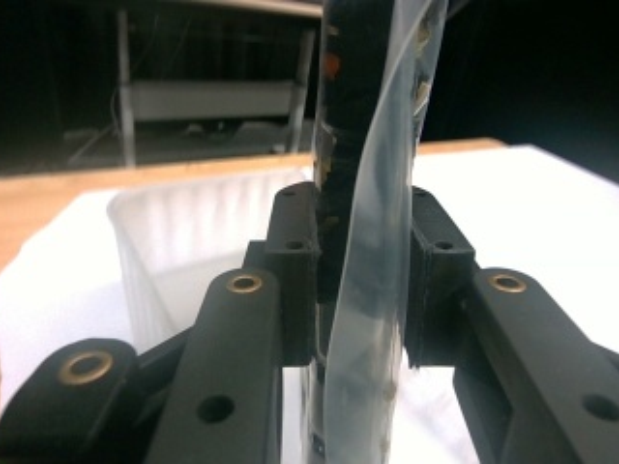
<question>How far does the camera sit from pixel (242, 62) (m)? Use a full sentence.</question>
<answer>The depth of pixel (242, 62) is 2.17m.</answer>
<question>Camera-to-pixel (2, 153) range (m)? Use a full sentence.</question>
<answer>The camera sees pixel (2, 153) at a depth of 1.57m.</answer>
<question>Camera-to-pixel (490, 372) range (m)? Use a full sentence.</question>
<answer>From where the picture was taken, pixel (490, 372) is about 0.07m away.</answer>
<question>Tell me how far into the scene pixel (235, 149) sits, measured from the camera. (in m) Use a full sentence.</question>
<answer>Pixel (235, 149) has a depth from the camera of 2.21m.</answer>
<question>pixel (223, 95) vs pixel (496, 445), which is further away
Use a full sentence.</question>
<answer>Between pixel (223, 95) and pixel (496, 445), the one lying at greater depth is pixel (223, 95).</answer>
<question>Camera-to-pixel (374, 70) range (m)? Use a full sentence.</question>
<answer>The camera is separated from pixel (374, 70) by 0.08m.</answer>
